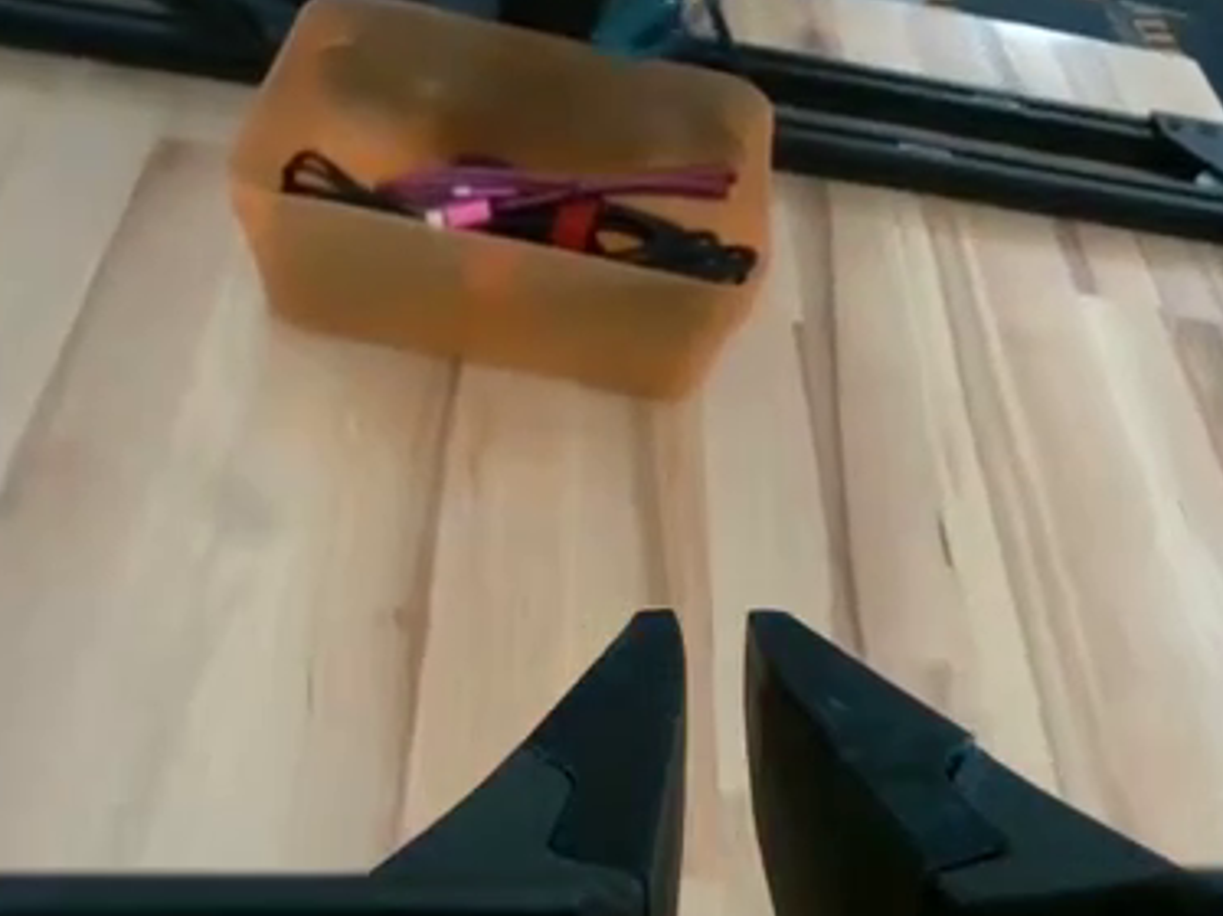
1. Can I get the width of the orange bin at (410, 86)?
18.7 centimeters
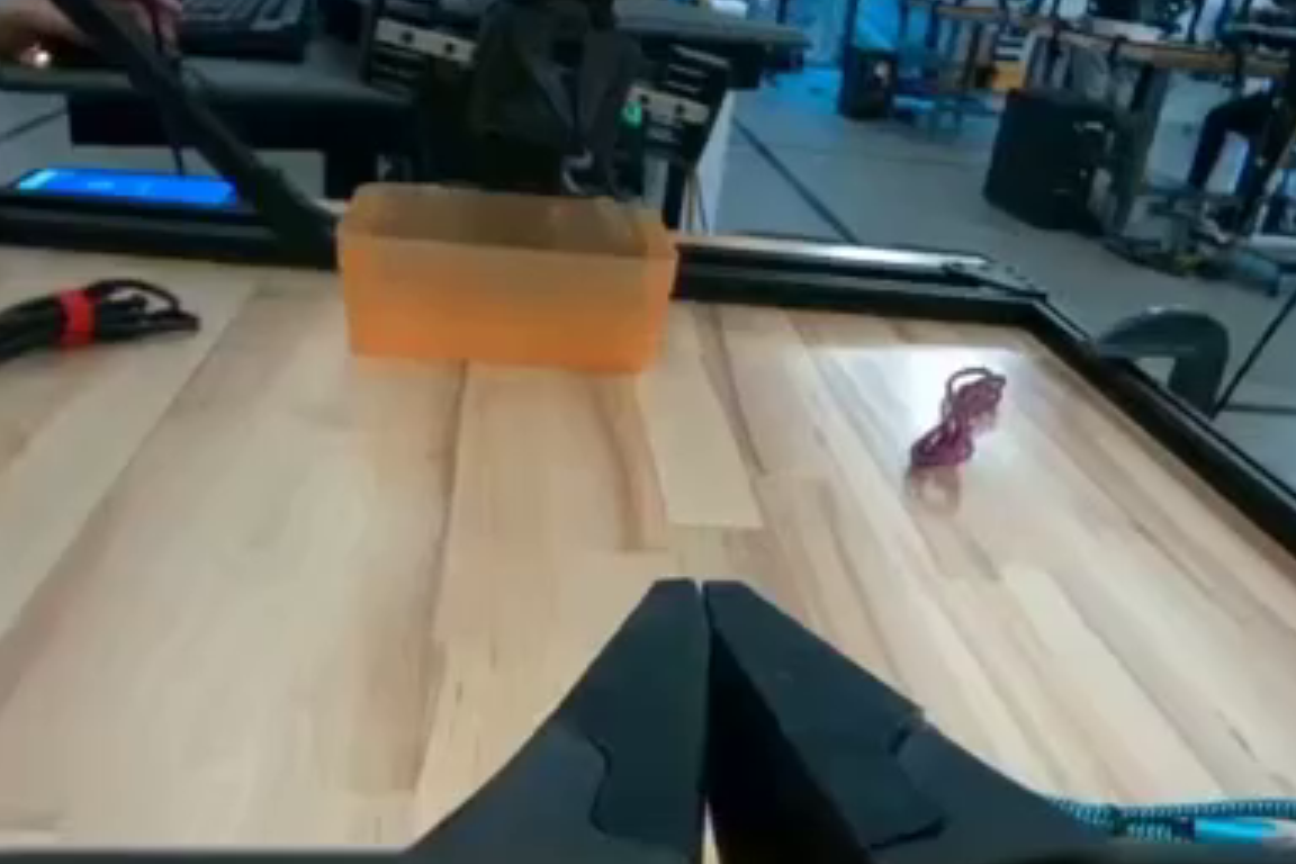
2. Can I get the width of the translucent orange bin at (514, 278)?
17.2 centimeters
